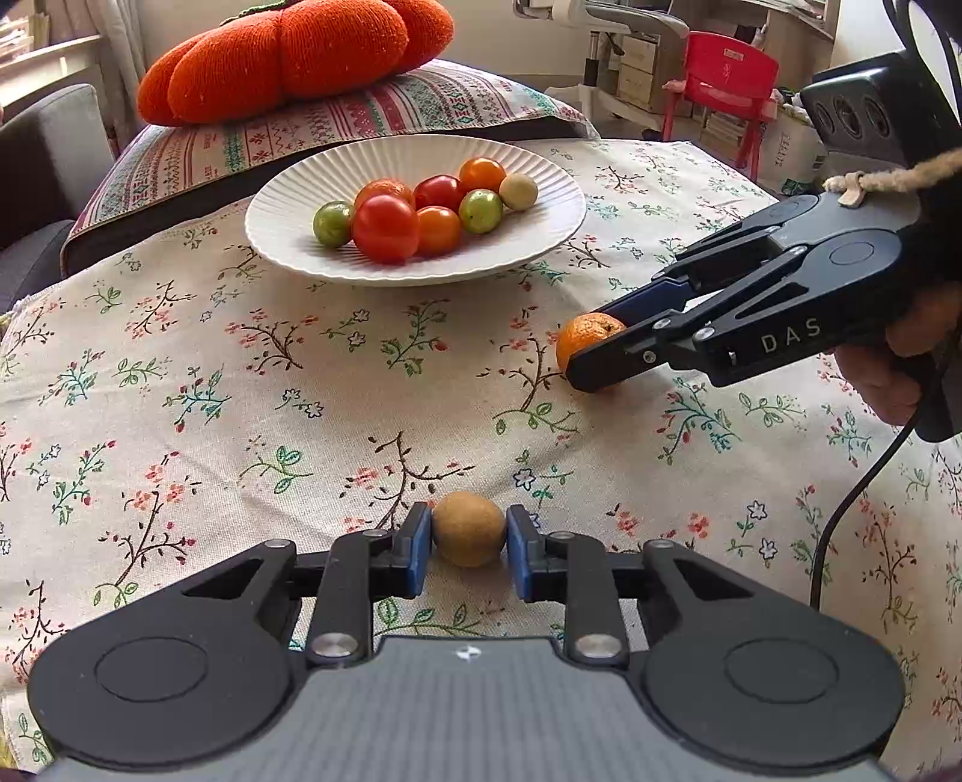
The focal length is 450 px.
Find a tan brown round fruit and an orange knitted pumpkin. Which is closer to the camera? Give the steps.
Tan brown round fruit: at (469, 528), depth ~ 14.2 cm
Orange knitted pumpkin: at (294, 55), depth ~ 27.3 cm
Compare the depths: 14.2 < 27.3
Answer: tan brown round fruit
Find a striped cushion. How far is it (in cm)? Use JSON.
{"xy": [337, 121], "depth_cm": 33.8}
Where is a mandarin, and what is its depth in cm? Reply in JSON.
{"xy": [587, 338], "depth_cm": 18.9}
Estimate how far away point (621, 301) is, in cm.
20.2
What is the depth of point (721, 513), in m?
0.167
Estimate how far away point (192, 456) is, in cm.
18.3
